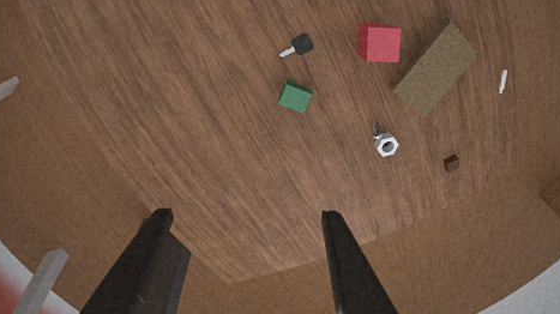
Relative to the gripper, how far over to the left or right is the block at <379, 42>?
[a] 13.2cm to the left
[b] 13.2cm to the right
b
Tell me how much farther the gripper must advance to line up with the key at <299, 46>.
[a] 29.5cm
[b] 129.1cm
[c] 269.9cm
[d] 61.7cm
a
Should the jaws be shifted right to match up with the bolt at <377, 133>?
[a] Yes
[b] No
a
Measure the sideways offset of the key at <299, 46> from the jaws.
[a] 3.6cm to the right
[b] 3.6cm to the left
a
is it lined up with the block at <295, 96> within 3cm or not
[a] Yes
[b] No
b
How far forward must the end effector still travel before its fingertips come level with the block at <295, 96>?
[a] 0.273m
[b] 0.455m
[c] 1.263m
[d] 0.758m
a
